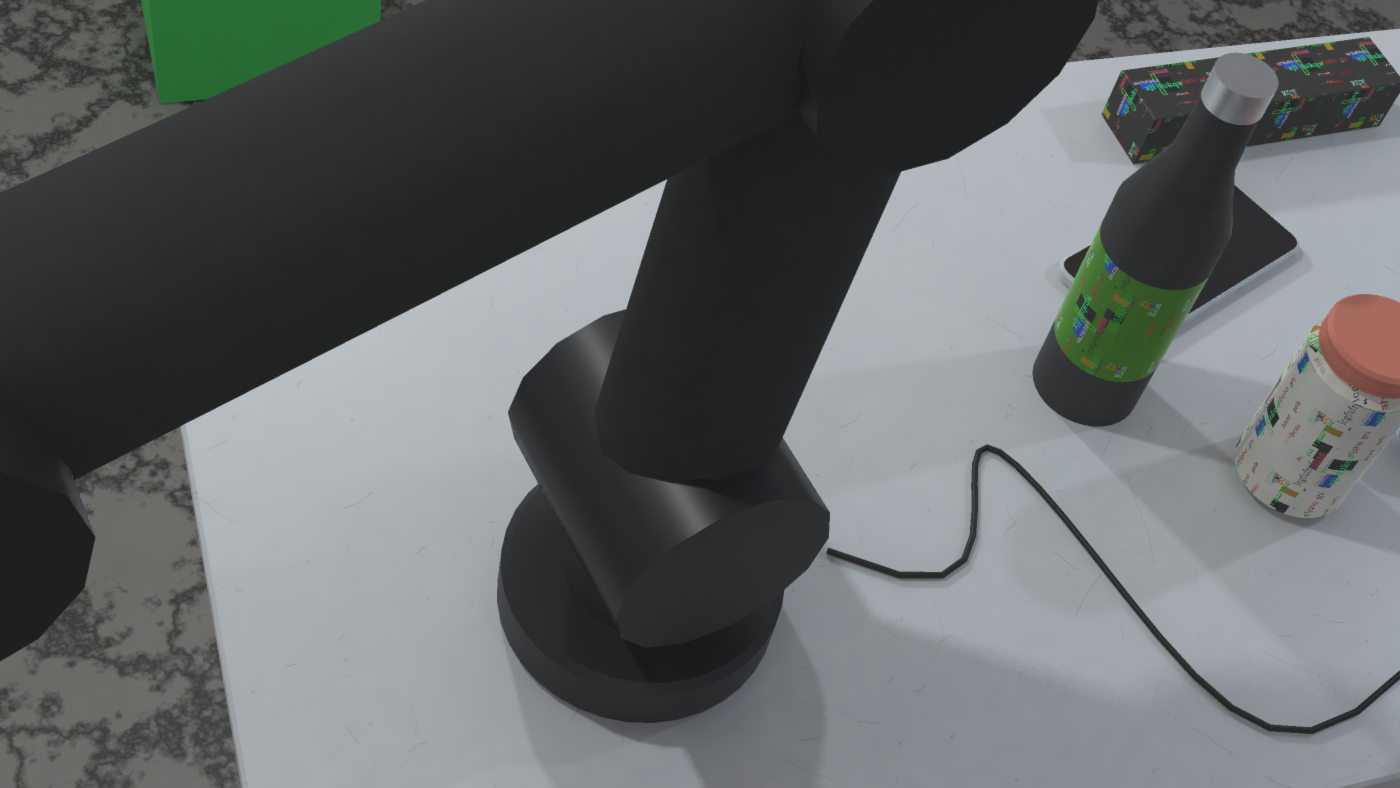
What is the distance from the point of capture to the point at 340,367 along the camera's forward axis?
937 mm

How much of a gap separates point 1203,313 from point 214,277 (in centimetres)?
71.6

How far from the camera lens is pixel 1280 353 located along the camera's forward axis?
3.436 feet

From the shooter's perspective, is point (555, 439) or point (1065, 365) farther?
point (1065, 365)

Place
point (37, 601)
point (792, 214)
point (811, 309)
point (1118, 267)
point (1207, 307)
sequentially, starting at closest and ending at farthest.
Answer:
point (37, 601) < point (792, 214) < point (811, 309) < point (1118, 267) < point (1207, 307)

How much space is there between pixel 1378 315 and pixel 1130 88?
0.266 meters

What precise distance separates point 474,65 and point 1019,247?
0.618 m

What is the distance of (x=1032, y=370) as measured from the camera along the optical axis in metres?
1.010

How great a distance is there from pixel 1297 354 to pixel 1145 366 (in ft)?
0.250

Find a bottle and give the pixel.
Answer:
[1152, 254]

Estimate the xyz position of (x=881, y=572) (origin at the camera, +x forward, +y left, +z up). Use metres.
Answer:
(0.911, -0.091, -0.090)

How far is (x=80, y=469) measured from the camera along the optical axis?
0.492 m

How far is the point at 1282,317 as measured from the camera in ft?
3.495

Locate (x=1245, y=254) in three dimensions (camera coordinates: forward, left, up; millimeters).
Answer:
(1081, -324, 83)

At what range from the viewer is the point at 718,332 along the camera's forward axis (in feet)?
2.198

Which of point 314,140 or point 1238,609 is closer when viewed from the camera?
point 314,140

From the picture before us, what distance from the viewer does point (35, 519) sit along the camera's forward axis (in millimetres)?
458

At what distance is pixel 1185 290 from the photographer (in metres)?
0.905
